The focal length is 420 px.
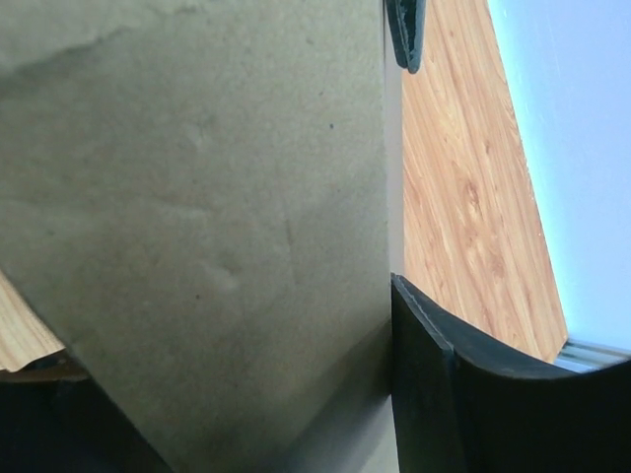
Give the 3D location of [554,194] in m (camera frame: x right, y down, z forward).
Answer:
(0.360, -0.063, 0.653)

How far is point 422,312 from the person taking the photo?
0.320 ft

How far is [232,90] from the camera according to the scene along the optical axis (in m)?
0.061

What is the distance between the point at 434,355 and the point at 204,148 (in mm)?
57

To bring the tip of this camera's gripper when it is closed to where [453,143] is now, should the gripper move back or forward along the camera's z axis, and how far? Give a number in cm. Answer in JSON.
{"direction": "forward", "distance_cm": 36.0}

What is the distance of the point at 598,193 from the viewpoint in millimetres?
615

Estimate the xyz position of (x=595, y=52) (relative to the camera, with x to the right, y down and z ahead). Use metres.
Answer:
(0.339, -0.223, 0.526)

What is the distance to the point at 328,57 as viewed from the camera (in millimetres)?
73

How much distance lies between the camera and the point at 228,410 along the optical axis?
75mm

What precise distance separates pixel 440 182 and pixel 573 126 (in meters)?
0.242

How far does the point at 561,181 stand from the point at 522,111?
12.2 cm

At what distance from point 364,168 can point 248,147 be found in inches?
1.18

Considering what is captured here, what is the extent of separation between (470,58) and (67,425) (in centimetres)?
58.0

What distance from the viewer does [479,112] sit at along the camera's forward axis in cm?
54.4

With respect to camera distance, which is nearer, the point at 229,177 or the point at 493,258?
the point at 229,177

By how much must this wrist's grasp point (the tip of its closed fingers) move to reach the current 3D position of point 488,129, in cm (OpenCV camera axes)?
(23.7, -15.6, 40.9)

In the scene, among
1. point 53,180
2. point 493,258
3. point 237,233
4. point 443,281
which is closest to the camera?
point 53,180

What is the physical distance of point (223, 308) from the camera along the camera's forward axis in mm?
69

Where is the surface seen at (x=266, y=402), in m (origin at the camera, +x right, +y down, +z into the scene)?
(-0.010, 0.032, 0.082)

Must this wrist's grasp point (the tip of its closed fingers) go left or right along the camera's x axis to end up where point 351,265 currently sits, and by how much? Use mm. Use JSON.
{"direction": "right", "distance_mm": 22}

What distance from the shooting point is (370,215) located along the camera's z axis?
0.305ft

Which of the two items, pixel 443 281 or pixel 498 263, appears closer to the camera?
pixel 443 281

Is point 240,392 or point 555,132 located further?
point 555,132

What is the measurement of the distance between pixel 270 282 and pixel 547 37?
0.619 meters

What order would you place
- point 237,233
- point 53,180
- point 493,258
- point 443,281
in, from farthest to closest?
point 493,258 > point 443,281 > point 237,233 > point 53,180

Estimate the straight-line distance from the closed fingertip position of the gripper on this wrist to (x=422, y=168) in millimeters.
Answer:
360

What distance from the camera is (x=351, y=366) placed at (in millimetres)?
101
